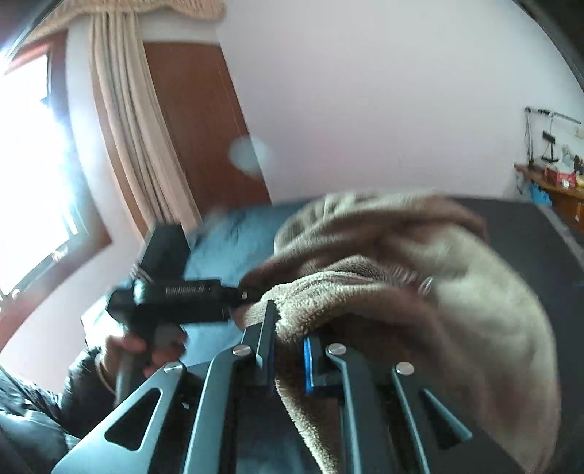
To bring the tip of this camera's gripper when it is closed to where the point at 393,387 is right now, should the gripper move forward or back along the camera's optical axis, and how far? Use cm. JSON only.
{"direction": "back", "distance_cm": 6.7}

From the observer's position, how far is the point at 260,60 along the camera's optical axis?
4.380 ft

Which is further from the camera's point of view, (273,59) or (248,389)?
(273,59)

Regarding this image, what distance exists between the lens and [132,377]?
12.2 centimetres

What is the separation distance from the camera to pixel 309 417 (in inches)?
3.51

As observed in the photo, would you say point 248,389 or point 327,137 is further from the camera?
point 327,137

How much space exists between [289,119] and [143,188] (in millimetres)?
1187

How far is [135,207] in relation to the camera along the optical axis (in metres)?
0.952

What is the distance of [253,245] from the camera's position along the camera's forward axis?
0.484 meters

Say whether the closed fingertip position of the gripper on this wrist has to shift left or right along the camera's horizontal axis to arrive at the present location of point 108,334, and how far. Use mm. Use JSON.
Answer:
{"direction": "left", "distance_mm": 151}

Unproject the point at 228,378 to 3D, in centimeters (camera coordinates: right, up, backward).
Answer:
(-2.0, -4.2, -6.3)

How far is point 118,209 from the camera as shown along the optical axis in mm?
932

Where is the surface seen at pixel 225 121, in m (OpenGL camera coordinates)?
(-0.507, 1.027, -1.547)

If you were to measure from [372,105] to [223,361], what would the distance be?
5.298ft

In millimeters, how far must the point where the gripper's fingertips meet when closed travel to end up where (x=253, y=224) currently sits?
495

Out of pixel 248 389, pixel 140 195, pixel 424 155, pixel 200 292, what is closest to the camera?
pixel 248 389

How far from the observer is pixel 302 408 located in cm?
9.1

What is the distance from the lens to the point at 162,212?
1090 mm

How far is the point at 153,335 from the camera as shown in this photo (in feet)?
0.495

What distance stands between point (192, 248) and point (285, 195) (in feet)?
4.798

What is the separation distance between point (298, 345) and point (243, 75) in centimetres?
210.1

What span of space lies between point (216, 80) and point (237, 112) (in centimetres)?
36.3

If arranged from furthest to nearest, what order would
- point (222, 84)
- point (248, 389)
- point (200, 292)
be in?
point (222, 84) → point (200, 292) → point (248, 389)

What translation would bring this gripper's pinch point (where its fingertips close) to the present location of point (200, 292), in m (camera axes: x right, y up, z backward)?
(-0.066, 0.005, -0.024)

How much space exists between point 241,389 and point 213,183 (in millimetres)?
1640

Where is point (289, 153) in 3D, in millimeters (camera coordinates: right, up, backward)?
(7, 781, -1707)

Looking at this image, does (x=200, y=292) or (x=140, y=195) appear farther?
(x=140, y=195)
